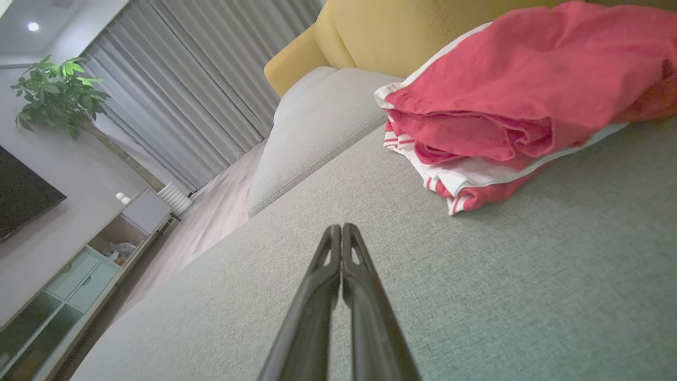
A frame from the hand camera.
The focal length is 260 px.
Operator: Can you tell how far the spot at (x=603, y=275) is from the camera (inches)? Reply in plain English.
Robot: In camera coordinates, the spot at (x=603, y=275) has a depth of 4.9 inches.
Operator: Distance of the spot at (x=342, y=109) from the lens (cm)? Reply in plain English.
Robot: The spot at (x=342, y=109) is at a depth of 68.9 centimeters.
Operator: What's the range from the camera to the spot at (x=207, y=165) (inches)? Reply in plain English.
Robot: From the viewpoint of this photo, the spot at (x=207, y=165) is 145.8 inches away.
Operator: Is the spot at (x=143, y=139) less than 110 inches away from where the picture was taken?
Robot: no
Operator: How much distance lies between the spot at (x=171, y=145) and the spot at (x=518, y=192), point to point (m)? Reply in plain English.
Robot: distance from the spot at (x=171, y=145) to the spot at (x=518, y=192) is roughly 4.197 meters
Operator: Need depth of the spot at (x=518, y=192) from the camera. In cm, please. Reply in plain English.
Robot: The spot at (x=518, y=192) appears at a camera distance of 18.0 centimeters.
